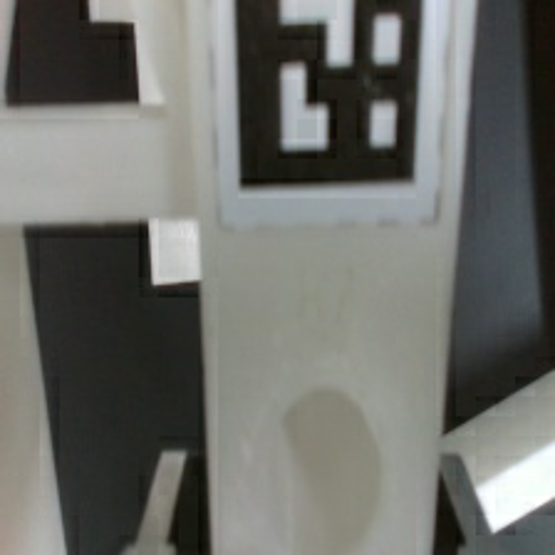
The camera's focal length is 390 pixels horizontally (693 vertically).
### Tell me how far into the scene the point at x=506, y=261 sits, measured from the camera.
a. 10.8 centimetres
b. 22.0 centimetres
b

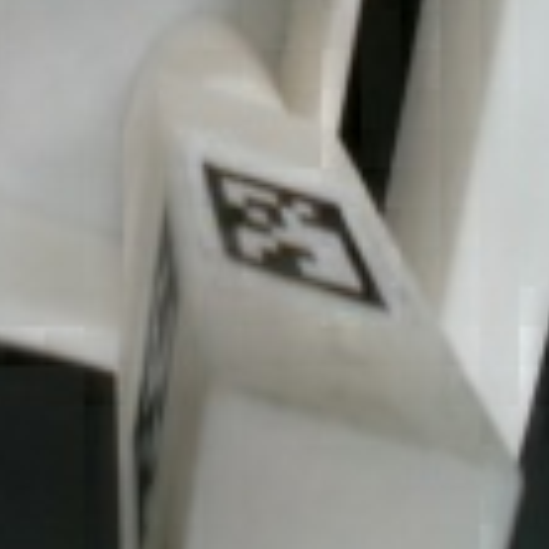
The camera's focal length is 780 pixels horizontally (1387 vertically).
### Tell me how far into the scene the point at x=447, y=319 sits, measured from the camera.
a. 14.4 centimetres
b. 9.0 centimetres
a

